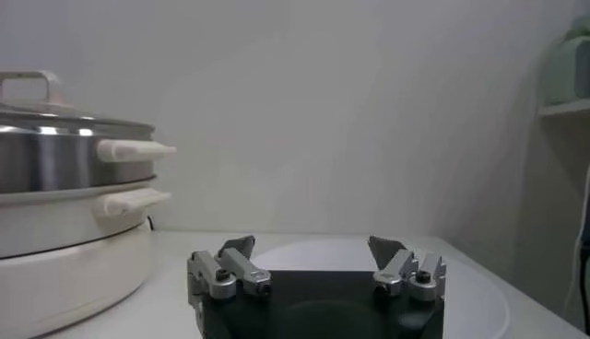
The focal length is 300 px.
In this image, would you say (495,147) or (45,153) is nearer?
(45,153)

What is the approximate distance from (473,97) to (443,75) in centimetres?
8.1

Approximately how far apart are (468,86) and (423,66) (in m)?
0.11

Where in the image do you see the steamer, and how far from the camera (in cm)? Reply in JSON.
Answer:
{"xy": [54, 157], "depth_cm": 29.0}

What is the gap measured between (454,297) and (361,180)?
333 millimetres

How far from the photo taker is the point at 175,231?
0.68 m

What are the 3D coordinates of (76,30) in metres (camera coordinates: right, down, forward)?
(-0.502, -0.316, 0.676)

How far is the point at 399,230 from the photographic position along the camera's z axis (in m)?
0.69

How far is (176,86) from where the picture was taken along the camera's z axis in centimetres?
67.0

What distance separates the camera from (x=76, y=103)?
687mm

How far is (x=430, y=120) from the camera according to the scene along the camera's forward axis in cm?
66.0

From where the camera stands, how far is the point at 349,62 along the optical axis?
2.128ft

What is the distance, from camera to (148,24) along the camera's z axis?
66.3 centimetres

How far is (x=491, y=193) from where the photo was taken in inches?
26.54

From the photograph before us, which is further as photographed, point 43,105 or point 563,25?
point 563,25

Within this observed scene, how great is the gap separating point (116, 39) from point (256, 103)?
0.35 meters

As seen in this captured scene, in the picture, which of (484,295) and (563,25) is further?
(563,25)

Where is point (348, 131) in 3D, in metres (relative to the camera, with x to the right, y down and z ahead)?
(0.109, -0.087, 0.665)
